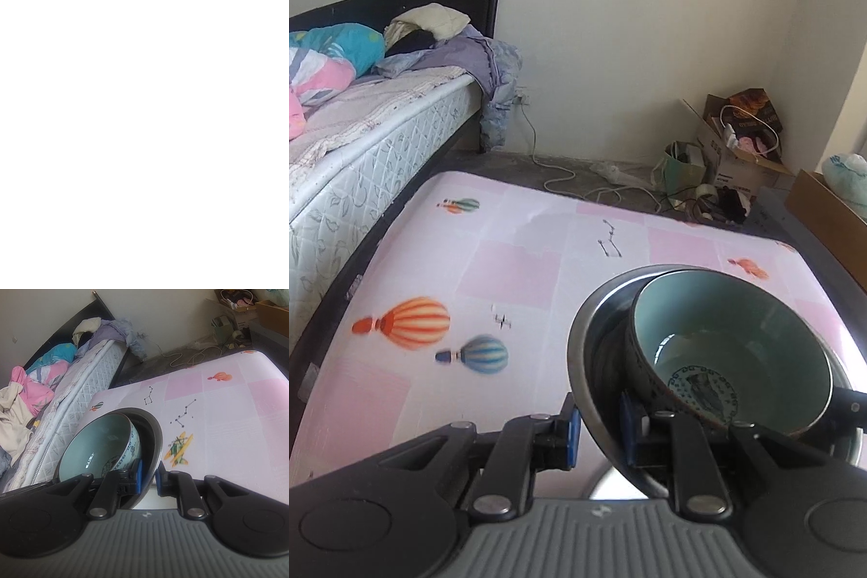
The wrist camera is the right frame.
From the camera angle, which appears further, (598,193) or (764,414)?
(598,193)

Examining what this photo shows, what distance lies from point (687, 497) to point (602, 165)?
1.76m

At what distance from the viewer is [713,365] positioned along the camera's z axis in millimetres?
192

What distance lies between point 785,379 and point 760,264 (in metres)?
0.34

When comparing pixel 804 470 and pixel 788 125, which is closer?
pixel 804 470

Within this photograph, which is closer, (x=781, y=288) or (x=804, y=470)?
(x=804, y=470)

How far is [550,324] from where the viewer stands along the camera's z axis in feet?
1.13

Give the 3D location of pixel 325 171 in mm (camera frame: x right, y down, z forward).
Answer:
(-455, -218, 511)

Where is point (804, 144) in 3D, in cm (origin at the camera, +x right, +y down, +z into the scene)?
(88.4, -59.6, 115.4)

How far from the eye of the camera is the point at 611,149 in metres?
1.71

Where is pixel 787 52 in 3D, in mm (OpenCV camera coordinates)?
(926, -1107, 1186)

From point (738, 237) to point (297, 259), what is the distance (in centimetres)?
72.8

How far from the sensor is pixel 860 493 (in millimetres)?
46

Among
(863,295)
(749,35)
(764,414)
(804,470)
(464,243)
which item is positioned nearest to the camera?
(804,470)

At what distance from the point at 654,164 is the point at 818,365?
172.7cm

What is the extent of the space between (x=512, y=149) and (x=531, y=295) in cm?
155.7

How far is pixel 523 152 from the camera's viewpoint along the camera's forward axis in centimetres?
173.4

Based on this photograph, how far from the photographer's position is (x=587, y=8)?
1.24 metres

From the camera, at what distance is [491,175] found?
5.038ft

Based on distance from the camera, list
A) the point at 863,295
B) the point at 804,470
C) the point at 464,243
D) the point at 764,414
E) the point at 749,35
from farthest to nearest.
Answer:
1. the point at 749,35
2. the point at 863,295
3. the point at 464,243
4. the point at 764,414
5. the point at 804,470

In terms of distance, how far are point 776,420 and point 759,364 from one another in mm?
37

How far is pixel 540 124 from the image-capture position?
64.70 inches

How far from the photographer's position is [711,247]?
1.595 feet
